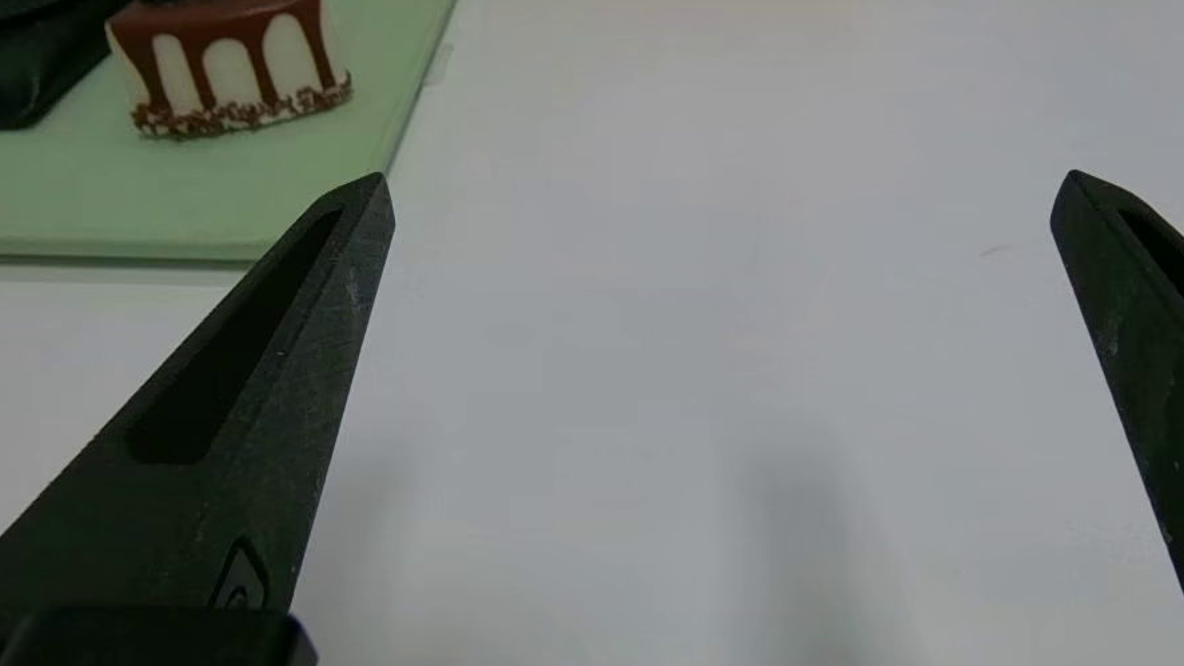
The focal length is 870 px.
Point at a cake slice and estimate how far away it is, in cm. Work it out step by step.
Location: (219, 36)
Endpoints: (122, 62), (322, 3)
Apparent size = √((322 − 122)² + (62 − 3)²) = 209 px
Real size ≈ 6.7 cm
Depth = focal length × real size / apparent size = 870 × 6.7 / 209 = 27.9 cm
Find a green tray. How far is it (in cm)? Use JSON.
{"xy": [71, 187], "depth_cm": 28.6}
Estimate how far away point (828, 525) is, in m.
0.201
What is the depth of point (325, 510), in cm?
20.3
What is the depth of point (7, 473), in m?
0.209
